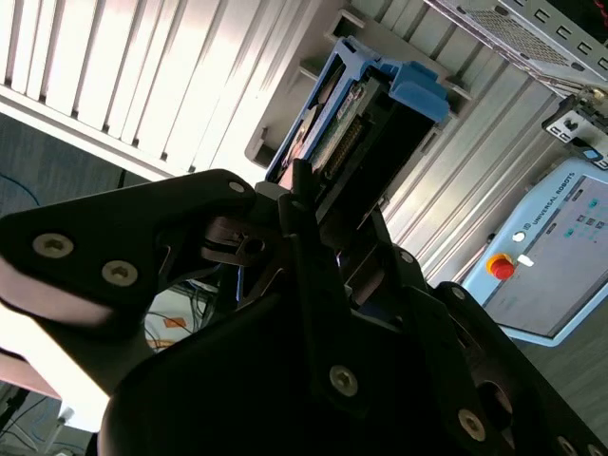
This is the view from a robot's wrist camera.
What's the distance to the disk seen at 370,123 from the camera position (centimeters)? 12.7 centimetres.
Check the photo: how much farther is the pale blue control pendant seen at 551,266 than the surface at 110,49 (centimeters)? 11.9 centimetres.
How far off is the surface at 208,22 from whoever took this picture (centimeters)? 42.2 centimetres.
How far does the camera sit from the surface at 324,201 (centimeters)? 13.4 centimetres.
